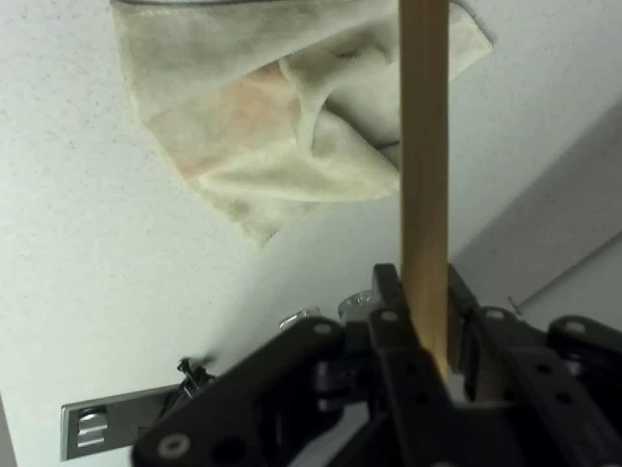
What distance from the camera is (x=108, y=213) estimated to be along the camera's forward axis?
40.6cm

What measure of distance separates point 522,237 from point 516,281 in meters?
0.063

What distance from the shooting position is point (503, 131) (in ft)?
1.608

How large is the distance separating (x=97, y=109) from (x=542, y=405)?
0.319 m

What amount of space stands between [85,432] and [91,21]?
2.459ft

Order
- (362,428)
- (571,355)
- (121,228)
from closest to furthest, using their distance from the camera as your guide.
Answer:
(362,428), (571,355), (121,228)

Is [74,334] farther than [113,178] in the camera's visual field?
Yes

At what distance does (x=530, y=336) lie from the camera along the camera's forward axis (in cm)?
11.9

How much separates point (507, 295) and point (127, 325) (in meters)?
0.509

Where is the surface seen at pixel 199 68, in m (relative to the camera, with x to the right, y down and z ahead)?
(-0.068, -0.101, 0.292)

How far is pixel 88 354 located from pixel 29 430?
274 mm

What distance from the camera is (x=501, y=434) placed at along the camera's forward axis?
87mm

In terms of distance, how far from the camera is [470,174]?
54.0cm

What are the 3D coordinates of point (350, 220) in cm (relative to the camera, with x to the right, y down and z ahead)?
(4.5, -1.5, 54.5)

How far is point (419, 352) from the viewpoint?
0.338 ft

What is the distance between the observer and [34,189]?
0.359 metres

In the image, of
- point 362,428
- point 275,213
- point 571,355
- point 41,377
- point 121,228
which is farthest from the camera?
point 41,377

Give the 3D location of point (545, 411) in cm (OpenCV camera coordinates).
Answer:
(4.2, 3.2, 8.4)

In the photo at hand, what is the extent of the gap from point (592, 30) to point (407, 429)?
0.451 metres

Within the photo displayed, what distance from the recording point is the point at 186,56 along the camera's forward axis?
288mm

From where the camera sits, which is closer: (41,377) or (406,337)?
(406,337)

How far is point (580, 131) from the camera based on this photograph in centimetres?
52.4

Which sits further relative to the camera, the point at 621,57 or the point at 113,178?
the point at 621,57
